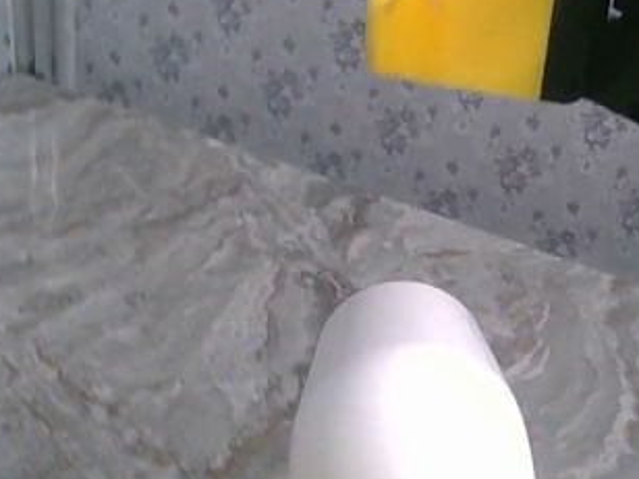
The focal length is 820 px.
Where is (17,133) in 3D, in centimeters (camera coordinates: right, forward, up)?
(-24.4, 69.8, 8.5)

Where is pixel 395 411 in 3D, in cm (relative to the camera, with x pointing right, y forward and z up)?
(0.6, 6.4, -1.4)

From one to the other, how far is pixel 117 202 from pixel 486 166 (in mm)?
322

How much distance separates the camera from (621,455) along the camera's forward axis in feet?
1.584

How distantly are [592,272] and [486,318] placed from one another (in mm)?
133

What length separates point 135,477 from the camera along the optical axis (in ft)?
1.385

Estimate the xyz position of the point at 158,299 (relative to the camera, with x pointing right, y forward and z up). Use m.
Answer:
(-0.104, 0.546, -0.040)

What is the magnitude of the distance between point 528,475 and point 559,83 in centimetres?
16.3

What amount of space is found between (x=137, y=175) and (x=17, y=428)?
279mm

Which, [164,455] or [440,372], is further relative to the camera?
[164,455]

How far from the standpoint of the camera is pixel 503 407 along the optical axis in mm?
68

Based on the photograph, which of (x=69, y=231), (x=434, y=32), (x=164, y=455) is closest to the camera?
(x=434, y=32)

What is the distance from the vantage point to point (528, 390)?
52.2cm

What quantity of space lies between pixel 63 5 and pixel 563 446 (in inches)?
24.48

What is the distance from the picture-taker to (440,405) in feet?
0.213

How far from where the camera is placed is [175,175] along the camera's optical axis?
2.242ft

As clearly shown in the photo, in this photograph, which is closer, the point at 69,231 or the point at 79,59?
the point at 69,231

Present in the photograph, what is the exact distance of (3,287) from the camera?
0.533m

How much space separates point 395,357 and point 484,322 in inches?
20.62

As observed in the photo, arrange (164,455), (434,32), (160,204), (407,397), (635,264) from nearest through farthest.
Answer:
(407,397)
(434,32)
(164,455)
(160,204)
(635,264)

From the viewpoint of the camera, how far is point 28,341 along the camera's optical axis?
495mm

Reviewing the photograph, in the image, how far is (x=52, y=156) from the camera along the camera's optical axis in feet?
2.223

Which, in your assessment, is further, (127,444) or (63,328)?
(63,328)
